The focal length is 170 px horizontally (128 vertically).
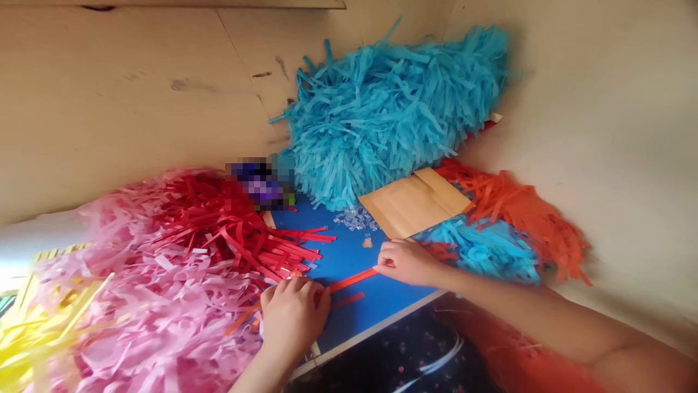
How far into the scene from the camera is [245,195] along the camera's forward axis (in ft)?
1.45

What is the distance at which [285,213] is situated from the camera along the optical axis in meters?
0.43

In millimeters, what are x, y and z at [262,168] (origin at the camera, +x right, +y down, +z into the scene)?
(-231, -94, 438)

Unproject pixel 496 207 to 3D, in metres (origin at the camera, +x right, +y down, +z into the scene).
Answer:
(0.338, 0.035, 0.406)

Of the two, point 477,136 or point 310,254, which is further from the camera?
point 477,136

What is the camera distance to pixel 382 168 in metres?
0.42

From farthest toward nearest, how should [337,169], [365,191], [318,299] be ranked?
[365,191], [337,169], [318,299]

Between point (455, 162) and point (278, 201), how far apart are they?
544 mm

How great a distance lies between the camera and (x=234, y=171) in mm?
439

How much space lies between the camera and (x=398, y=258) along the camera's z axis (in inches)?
11.80

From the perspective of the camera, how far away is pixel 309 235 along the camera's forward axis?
0.39 metres

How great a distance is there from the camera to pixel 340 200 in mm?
451

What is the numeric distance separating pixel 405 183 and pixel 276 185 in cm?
33.4

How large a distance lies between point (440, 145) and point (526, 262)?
0.36 meters

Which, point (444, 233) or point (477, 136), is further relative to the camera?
point (477, 136)

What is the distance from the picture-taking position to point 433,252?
344 millimetres

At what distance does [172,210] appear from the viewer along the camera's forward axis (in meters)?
0.39

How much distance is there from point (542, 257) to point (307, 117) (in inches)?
25.52

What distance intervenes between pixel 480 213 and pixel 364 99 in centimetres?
43.1

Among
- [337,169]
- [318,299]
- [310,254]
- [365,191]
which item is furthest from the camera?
[365,191]

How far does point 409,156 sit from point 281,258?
405mm

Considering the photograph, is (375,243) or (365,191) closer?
(375,243)

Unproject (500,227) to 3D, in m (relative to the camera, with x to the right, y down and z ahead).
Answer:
(0.339, 0.094, 0.396)
